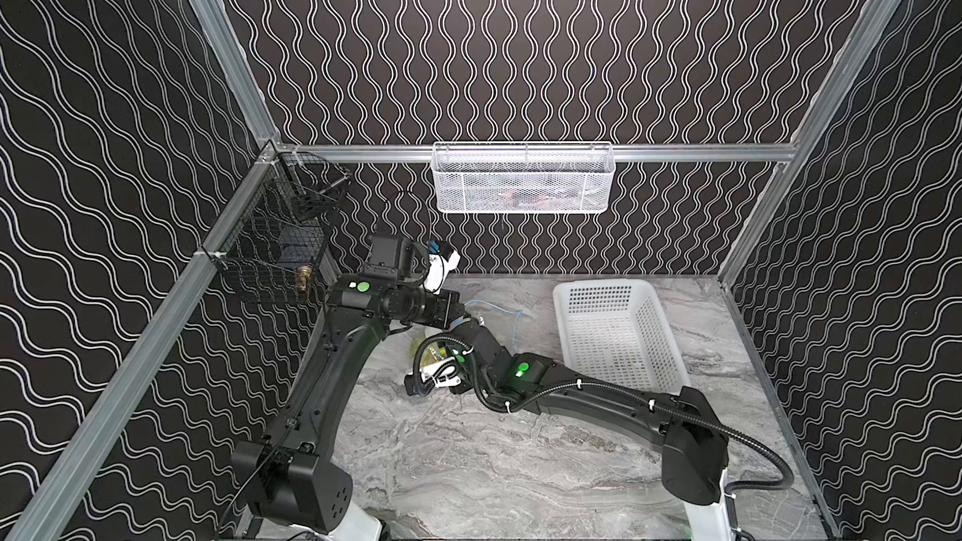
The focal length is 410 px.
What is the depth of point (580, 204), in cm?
92.1
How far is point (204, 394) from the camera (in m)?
0.745
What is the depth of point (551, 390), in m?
0.553
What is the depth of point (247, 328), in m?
0.861
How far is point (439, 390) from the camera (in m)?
0.686
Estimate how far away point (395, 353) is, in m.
1.061
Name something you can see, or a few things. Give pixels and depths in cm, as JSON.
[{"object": "aluminium left side bar", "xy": [183, 288], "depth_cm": 66.6}, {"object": "aluminium back horizontal bar", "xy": [284, 151], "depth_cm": 92.7}]
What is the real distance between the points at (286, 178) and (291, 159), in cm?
4.9
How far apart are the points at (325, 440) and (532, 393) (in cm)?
26.8
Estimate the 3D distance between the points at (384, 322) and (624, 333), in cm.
72.3
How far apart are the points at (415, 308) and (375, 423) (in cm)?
42.1
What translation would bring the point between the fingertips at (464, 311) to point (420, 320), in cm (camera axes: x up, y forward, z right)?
-1.6, -11.2, -6.0
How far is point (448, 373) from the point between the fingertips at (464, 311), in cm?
13.9
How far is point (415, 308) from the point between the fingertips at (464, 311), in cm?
14.9
